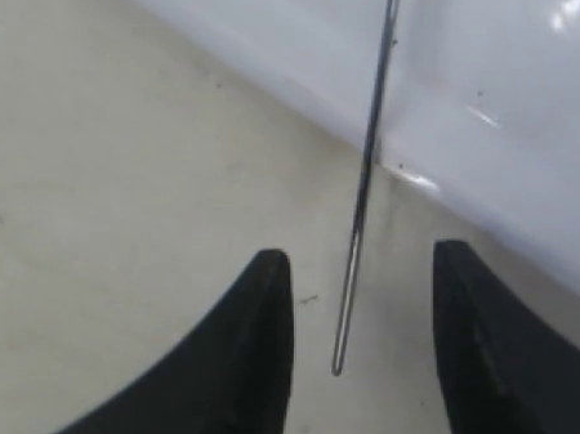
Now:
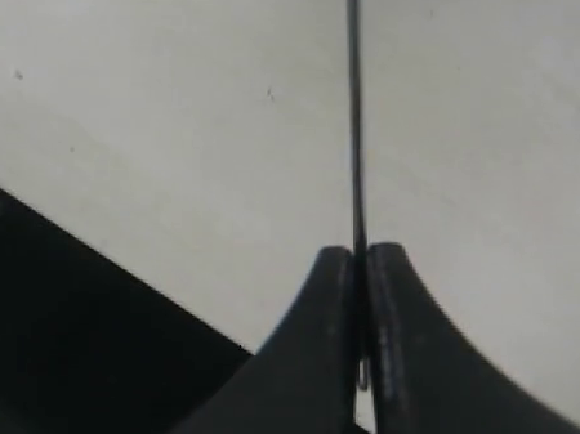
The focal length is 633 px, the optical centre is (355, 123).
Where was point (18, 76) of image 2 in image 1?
out of view
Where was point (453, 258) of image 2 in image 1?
out of view
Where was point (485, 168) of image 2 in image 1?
out of view
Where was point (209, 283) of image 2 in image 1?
out of view
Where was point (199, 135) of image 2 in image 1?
out of view
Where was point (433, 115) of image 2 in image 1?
out of view
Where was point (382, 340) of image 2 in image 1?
on the gripper
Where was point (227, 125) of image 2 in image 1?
out of view
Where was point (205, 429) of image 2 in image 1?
on the gripper
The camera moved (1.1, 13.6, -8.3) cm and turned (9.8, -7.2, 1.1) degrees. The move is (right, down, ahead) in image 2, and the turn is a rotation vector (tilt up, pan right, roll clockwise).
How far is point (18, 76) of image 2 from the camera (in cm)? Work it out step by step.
Same point in image 1: out of view, so can't triangulate
Depth ≈ 26.6 cm
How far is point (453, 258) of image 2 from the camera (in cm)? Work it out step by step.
Same point in image 1: out of view, so can't triangulate
Depth ≈ 23.7 cm
